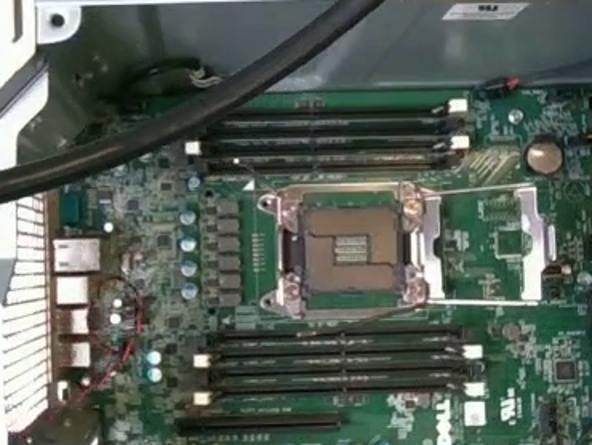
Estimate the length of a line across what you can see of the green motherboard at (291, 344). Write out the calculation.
Physical span ≈ 28.0 cm
Edge pixels: (92, 354), (583, 331)
Span in the image = √((583 - 92)² + (354 - 331)²) = 492 px
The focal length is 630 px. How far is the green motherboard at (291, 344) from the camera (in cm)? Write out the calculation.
Distance = focal length × physical span / span in the image = 630 × 28.0 / 492 = 35.9 cm
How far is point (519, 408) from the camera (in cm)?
35.6
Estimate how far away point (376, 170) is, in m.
0.361
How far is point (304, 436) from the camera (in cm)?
35.5
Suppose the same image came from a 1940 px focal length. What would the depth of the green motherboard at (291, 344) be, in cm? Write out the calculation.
Distance = focal length × physical span / span in the image = 1940 × 28.0 / 492 = 110.4 cm
